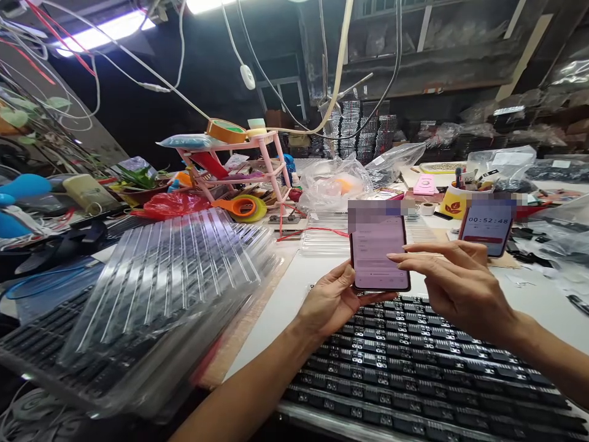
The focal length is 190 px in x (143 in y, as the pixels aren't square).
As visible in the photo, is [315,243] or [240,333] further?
[315,243]

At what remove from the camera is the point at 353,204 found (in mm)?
277

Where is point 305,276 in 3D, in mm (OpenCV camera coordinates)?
(25, 162, 419)

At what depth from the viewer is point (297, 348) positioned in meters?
0.230

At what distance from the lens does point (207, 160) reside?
24.39 inches

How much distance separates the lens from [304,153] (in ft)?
11.374

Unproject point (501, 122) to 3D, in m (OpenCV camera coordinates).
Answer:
(2.384, -1.506, 1.954)

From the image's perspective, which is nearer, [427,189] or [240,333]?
[240,333]

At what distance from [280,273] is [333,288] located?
0.225 m

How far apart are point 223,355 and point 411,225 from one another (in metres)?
0.557

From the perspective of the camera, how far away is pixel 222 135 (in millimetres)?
532

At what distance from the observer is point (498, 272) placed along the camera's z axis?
0.342m

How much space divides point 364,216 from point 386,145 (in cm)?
319.6

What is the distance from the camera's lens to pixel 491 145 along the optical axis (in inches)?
76.64

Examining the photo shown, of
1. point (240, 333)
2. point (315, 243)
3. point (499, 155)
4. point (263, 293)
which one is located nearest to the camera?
point (240, 333)

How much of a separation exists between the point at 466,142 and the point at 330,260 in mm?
2722

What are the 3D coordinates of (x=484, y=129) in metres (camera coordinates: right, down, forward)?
(2.118, -1.357, 1.916)

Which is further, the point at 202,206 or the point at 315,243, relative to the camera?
the point at 202,206

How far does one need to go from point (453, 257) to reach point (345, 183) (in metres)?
0.550

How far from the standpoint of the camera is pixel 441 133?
6.628 ft

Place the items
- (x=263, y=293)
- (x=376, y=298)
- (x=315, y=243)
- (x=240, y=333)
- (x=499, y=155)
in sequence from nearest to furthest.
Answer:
(x=376, y=298) < (x=240, y=333) < (x=263, y=293) < (x=315, y=243) < (x=499, y=155)

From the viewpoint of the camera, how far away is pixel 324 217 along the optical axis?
0.593m

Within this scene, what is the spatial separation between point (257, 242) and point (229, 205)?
0.346 m
